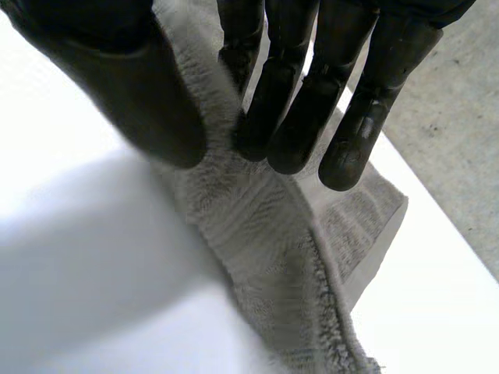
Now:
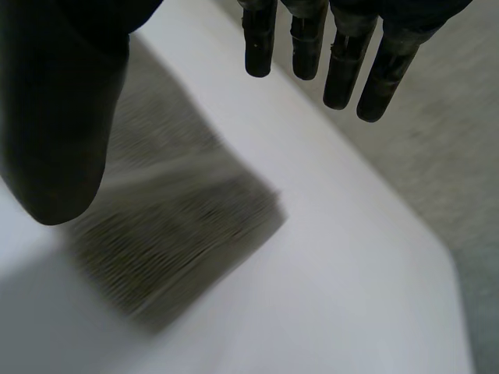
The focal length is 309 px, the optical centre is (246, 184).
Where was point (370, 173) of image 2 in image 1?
[464, 246]
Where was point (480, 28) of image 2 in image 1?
out of view
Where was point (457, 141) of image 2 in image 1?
out of view
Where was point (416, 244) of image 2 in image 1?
out of view
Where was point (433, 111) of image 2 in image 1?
out of view
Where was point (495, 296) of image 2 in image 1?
out of view
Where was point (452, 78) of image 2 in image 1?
out of view
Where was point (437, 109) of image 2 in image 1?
out of view
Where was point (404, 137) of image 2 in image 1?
out of view
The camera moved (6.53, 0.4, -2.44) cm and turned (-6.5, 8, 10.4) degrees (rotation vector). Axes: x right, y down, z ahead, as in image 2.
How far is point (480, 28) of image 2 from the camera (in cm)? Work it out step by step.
Match in image 1: out of view, so can't triangulate
Depth by eye: about 49.1 cm
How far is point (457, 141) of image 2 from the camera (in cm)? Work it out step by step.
Match in image 1: out of view, so can't triangulate
Depth by eye: about 55.8 cm
